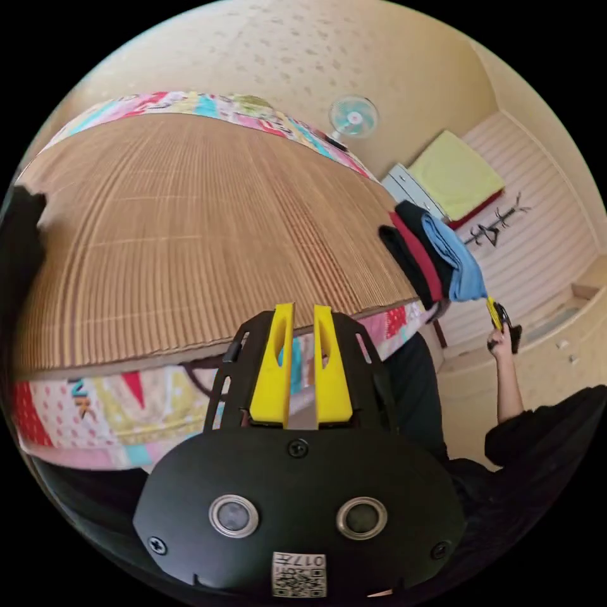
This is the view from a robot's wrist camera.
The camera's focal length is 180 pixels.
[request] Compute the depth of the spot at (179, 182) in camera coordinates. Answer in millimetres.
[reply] 223 millimetres
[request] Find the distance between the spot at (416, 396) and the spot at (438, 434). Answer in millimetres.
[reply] 110 millimetres
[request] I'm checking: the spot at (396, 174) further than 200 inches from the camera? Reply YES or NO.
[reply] NO
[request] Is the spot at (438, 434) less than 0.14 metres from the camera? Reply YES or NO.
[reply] NO
